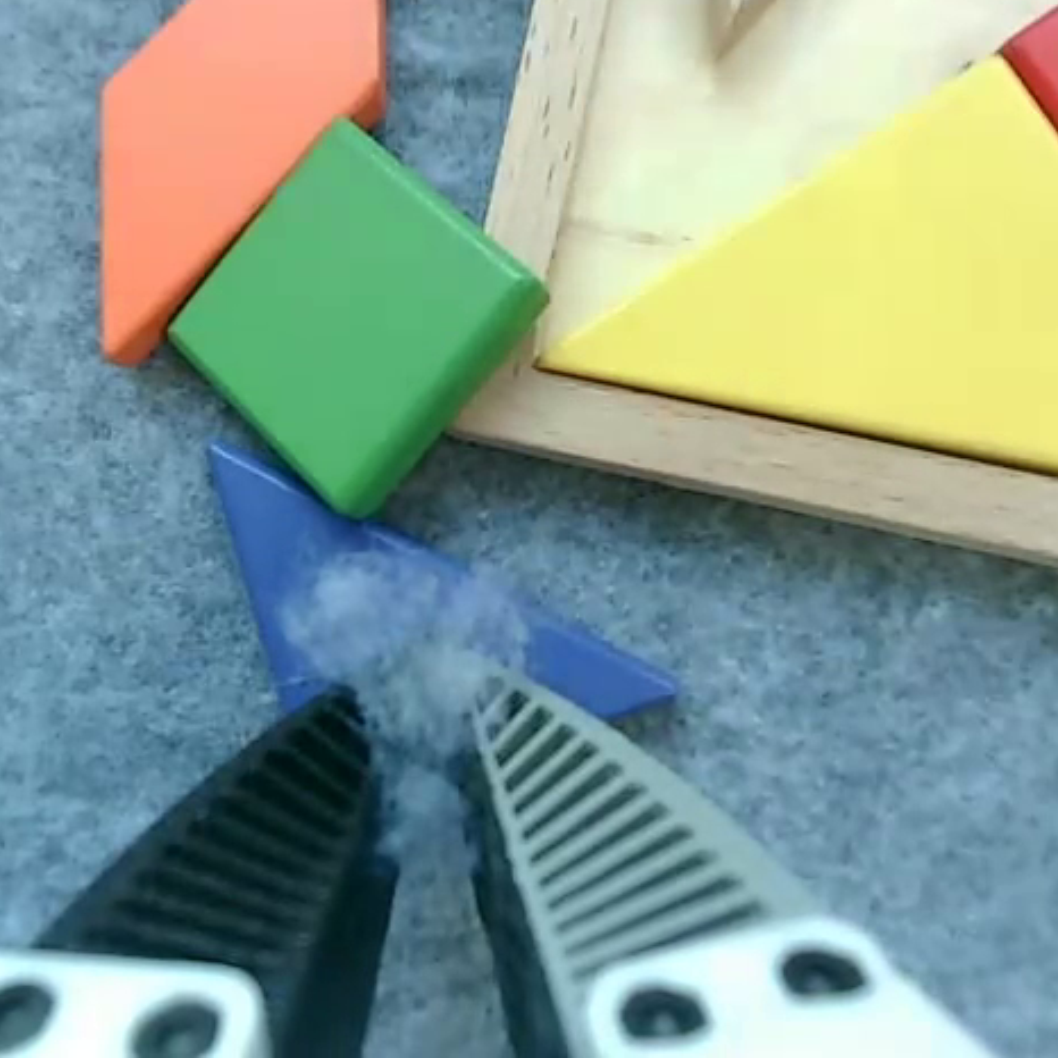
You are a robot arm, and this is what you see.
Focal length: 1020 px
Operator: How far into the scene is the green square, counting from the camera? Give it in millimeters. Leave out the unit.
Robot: 119
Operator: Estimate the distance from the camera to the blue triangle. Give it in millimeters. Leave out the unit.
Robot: 124
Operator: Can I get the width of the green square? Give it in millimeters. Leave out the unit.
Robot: 35
